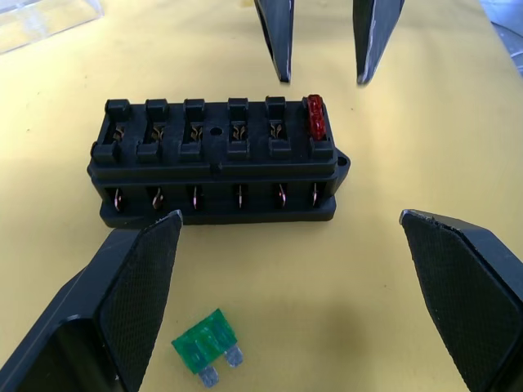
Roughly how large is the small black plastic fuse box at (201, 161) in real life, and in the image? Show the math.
Real span ≈ 10.1 cm
Edges: (89, 164), (348, 159)
Span in pixels = √((348 - 89)² + (164 - 159)²) = 259 px
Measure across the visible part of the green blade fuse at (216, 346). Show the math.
Real span ≈ 1.7 cm
Edges: (188, 366), (234, 334)
Span in pixels = √((234 - 188)² + (366 - 334)²) = 56 px
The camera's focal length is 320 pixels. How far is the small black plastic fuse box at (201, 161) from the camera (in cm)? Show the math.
Distance = focal length × real span / span in pixels = 320 × 10.1 / 259 = 12.5 cm
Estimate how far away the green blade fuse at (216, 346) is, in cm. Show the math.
Distance = focal length × real span / span in pixels = 320 × 1.7 / 56 = 9.7 cm
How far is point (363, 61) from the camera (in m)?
0.105
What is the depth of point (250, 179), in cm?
12.1
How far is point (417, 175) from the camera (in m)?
0.144
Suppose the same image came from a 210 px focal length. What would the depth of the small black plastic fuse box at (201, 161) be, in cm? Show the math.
Distance = focal length × real span / span in pixels = 210 × 10.1 / 259 = 8.2 cm
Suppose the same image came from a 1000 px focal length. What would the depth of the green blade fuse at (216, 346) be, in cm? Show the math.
Distance = focal length × real span / span in pixels = 1000 × 1.7 / 56 = 30.4 cm
